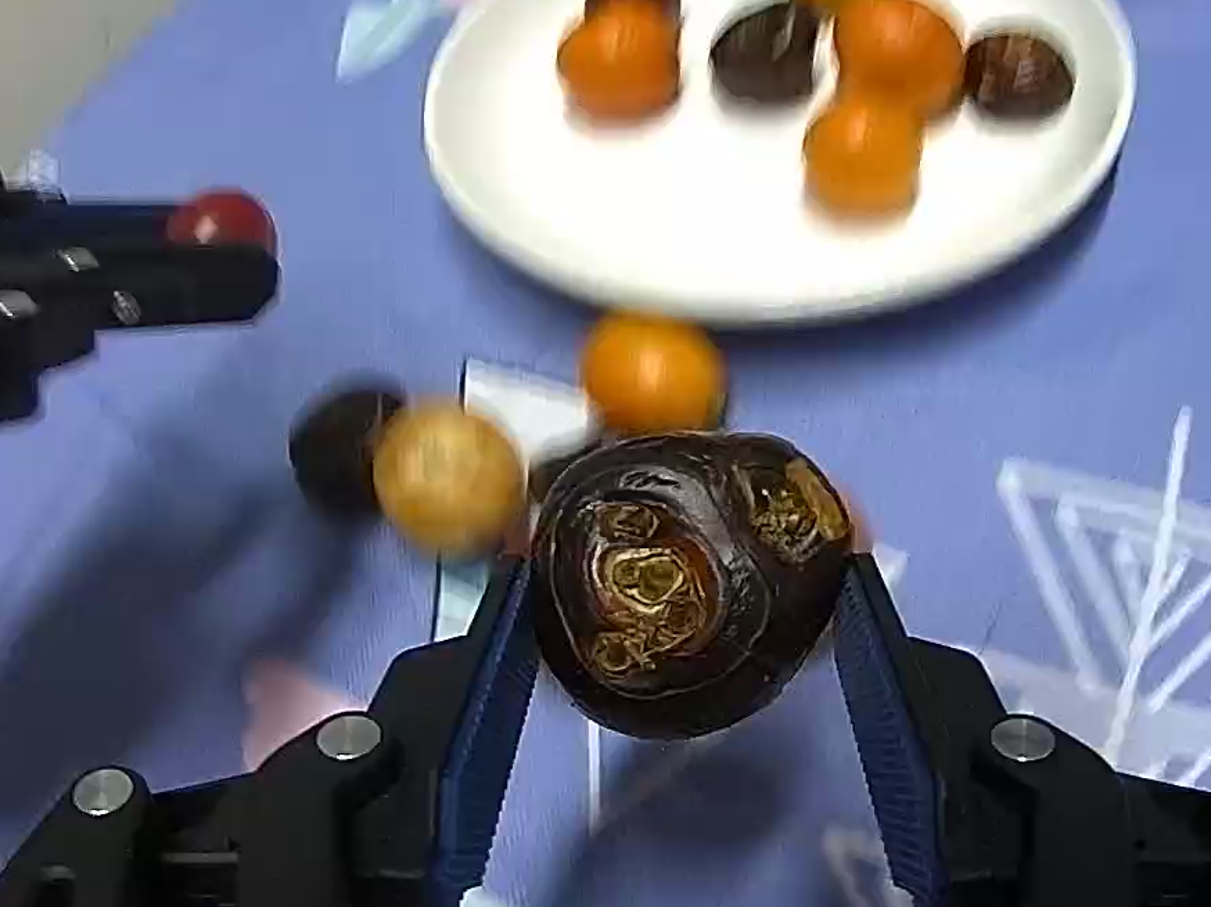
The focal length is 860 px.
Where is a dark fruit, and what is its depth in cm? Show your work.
Position in the image: (685, 582)
Edges: (532, 586), (841, 586)
Size in pixels = 841 − 532 = 309 px
True size ≈ 4.1 cm
Distance = focal length × true size ÷ size in pixels = 860 × 4.1 ÷ 309 = 11.4 cm
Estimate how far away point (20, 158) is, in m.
1.004
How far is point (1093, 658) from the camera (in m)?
0.182
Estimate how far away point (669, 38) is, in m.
0.292
